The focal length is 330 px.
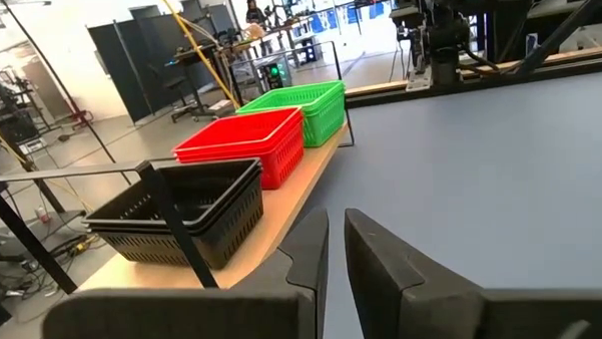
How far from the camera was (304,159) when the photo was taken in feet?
1.526

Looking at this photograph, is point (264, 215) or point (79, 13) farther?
point (79, 13)

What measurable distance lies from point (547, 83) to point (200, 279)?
0.691 meters

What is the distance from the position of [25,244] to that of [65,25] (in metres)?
4.477

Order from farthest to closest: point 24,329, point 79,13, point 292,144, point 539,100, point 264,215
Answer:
point 79,13, point 24,329, point 539,100, point 292,144, point 264,215

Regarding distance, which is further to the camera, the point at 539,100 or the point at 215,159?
the point at 539,100

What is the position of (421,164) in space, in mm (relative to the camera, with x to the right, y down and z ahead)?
(173, -6, 464)

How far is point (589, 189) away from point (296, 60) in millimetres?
4283

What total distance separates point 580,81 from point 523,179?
35.3cm

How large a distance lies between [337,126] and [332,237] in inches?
8.46

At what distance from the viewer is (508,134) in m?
0.471

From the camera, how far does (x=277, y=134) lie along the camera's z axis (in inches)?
15.16

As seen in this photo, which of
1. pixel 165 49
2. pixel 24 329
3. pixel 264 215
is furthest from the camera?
pixel 165 49

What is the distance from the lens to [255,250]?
0.315m

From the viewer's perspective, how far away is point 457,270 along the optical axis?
0.941ft

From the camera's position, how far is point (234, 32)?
4.042 meters

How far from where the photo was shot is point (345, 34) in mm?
4179

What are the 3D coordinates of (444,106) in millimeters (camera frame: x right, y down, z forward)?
(283, -123, 634)

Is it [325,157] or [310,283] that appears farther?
[325,157]

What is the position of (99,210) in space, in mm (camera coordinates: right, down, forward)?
(-212, 43, 343)

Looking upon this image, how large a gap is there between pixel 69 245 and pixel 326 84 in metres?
2.765

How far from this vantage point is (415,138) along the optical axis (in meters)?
0.543

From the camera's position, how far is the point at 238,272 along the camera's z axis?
11.51 inches
